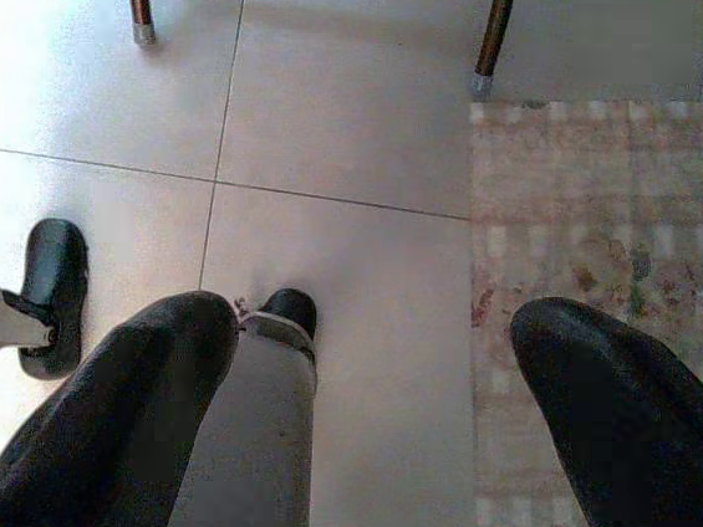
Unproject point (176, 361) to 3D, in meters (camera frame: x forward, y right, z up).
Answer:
(0.076, -0.027, -0.015)

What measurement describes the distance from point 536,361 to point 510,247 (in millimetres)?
562

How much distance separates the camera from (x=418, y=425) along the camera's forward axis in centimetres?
63.8

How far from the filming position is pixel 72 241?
23.52 inches

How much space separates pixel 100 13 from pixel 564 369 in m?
0.676

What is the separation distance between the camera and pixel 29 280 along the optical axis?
58.6 centimetres

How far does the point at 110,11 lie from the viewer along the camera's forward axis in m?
0.583

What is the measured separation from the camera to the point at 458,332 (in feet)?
2.083

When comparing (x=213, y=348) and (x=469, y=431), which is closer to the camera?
(x=213, y=348)

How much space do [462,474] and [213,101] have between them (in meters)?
0.554

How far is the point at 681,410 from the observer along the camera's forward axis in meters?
0.066

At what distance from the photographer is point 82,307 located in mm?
609

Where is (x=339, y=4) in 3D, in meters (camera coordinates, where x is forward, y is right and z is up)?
(0.594, -0.015, 0.308)

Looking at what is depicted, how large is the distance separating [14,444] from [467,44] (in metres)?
0.637

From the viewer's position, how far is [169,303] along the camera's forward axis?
8.9 centimetres

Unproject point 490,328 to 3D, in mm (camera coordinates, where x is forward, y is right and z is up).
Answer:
(637, 173, -81)

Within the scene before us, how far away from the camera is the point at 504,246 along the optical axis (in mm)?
632

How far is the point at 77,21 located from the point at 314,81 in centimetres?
29.0

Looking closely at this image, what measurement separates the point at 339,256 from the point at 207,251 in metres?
0.161

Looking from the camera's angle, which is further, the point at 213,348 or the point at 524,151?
the point at 524,151
